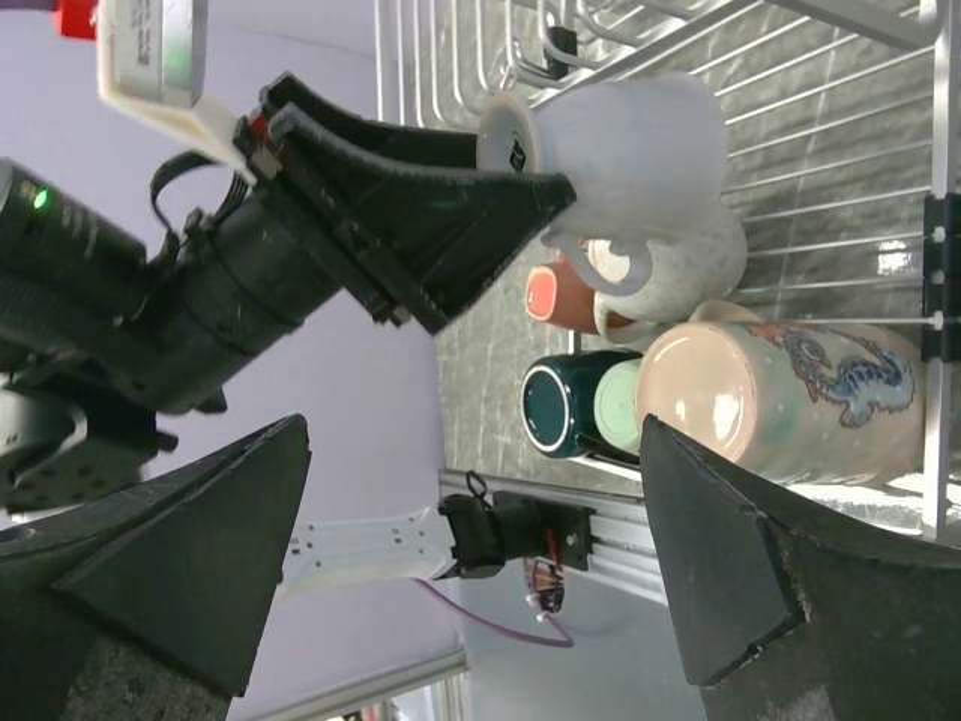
Query: Looking at the image, how far left or right of the fingertips is the dark teal mug at (x=559, y=386)?
Result: right 55 mm
Query: How far to the left or right of where the gripper is pointing is the dish rack at (x=835, y=90)?
Result: right 230 mm
Query: How much space is there between your fingertips and the cream mug at (x=802, y=404)?
Result: 175 mm
